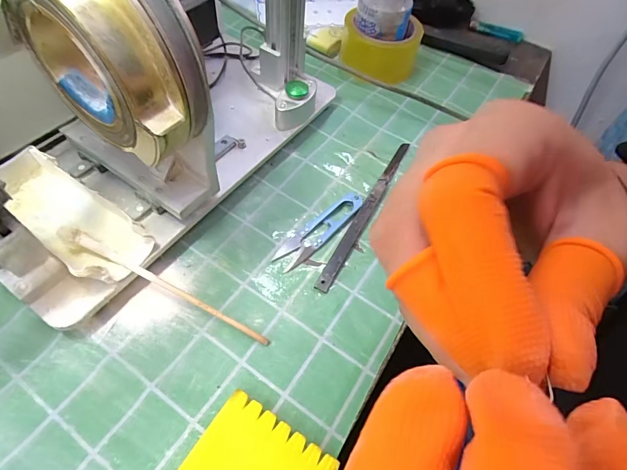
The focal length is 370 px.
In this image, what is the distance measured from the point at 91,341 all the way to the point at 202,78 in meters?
0.199

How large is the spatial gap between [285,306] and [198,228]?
0.105 m

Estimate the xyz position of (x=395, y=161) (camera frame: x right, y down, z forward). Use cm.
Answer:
(8.6, -7.8, 39.1)

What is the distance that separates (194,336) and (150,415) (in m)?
0.057

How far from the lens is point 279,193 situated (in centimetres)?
35.7

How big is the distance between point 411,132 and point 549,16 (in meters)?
0.311

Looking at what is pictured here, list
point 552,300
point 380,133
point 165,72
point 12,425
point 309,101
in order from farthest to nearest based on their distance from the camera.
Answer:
point 380,133 > point 309,101 > point 12,425 > point 165,72 > point 552,300

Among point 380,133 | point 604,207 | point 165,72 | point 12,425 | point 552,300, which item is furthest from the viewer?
point 380,133

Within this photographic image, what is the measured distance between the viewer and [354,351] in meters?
0.279

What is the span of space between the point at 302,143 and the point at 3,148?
0.858 feet

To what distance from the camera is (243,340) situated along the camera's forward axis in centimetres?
27.7

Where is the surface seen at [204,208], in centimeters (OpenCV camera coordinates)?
(-9.2, -2.2, 31.4)

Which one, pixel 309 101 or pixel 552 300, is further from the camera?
pixel 309 101

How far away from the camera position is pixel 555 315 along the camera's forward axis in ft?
0.301

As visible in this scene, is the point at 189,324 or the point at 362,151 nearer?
the point at 189,324

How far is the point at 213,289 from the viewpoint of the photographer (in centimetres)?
29.8

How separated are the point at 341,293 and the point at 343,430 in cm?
10.0

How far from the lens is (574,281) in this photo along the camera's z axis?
0.107 m

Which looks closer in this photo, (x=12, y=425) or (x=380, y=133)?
(x=12, y=425)

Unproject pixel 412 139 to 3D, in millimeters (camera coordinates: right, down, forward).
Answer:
(110, -107, 413)

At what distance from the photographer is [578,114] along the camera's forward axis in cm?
55.7

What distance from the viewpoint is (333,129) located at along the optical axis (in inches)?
16.14

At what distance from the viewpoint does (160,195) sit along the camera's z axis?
292mm
